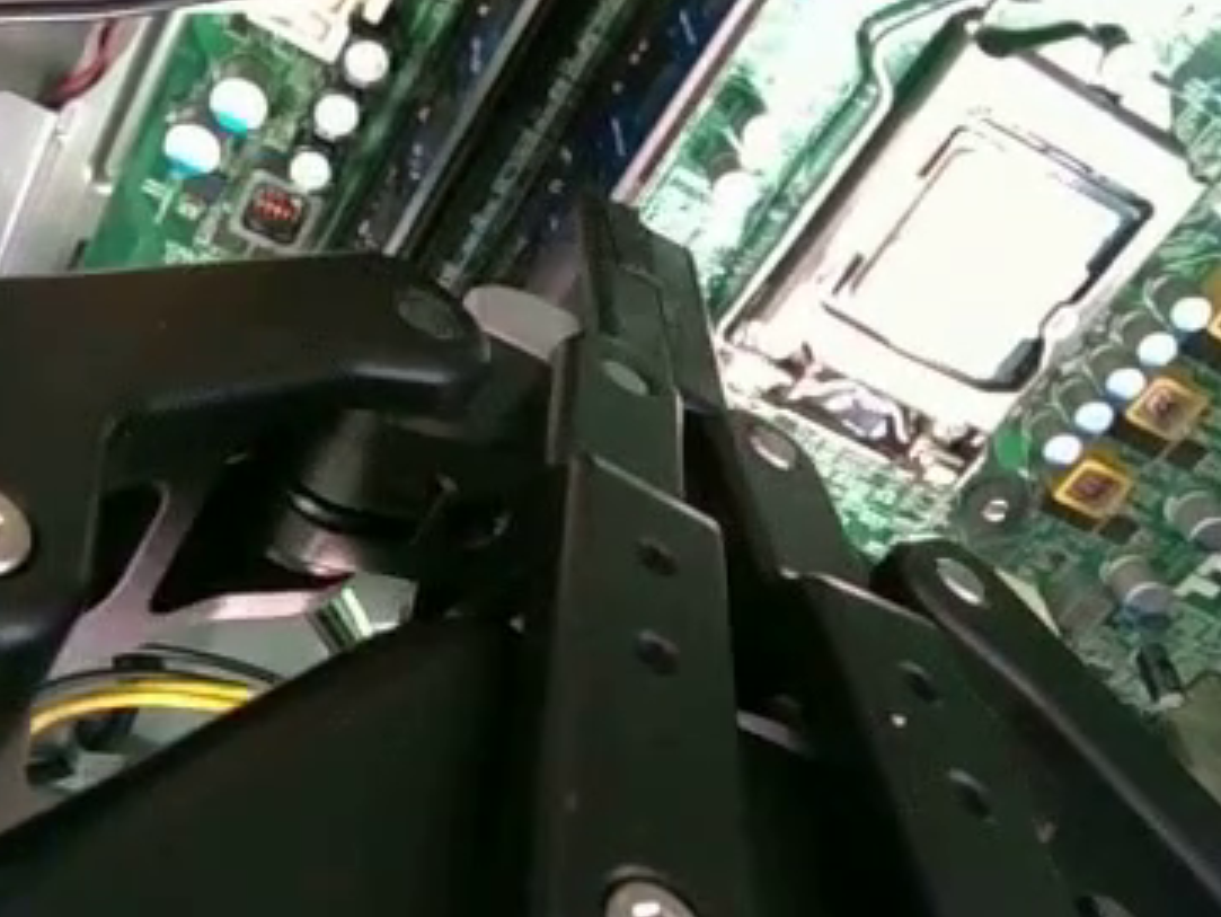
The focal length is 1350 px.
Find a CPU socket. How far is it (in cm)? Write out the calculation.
Location: (1009, 197)
Edges: (861, 384), (1093, 89)
Size in pixels = sqrt((1093 - 861)^2 + (384 - 89)^2) = 375 px
Real size: about 5.5 cm
Distance from the camera = focal length * real size / size in pixels = 1350 * 5.5 / 375 = 19.8 cm
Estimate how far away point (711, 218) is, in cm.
20.1
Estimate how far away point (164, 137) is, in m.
0.191
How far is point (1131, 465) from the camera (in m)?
0.226
